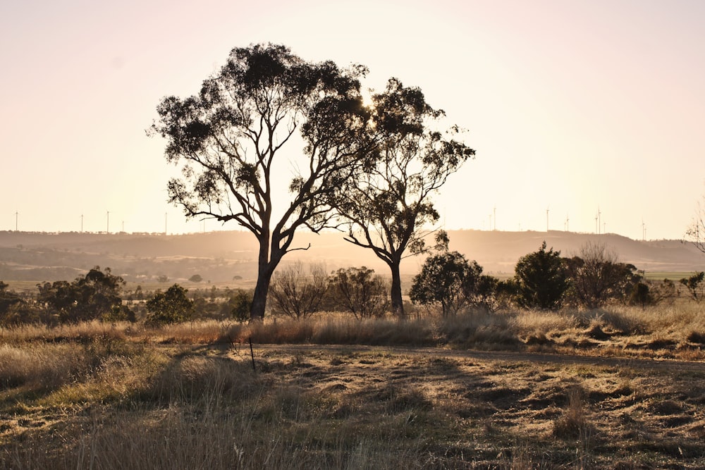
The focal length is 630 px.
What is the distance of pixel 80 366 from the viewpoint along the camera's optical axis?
14820mm

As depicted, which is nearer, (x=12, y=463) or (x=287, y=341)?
(x=12, y=463)

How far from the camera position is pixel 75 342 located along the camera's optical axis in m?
21.3

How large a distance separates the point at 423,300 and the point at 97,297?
23.1 metres

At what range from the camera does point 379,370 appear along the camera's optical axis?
1464cm

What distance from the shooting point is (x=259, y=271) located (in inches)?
1158

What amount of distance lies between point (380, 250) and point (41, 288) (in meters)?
35.2

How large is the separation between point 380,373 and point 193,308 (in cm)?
2702

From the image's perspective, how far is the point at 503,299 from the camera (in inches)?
1406

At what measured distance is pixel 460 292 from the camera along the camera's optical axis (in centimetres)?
3316

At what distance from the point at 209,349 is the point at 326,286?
17.1m

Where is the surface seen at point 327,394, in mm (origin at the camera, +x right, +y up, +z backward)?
(-476, -3032, -11992)

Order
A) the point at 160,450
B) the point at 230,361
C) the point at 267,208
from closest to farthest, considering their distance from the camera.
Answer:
the point at 160,450 → the point at 230,361 → the point at 267,208

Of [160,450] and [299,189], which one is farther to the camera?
[299,189]

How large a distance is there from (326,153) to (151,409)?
19.1 m

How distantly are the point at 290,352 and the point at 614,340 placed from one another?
9807 millimetres

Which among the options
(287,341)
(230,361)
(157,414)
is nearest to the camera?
(157,414)

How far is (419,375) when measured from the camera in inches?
545

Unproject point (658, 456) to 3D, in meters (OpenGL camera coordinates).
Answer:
(3.85, -2.79, -7.91)

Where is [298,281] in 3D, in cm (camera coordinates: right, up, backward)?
(-330, -285, -3853)

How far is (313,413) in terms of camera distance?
9562 millimetres

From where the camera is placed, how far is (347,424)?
9.26 metres
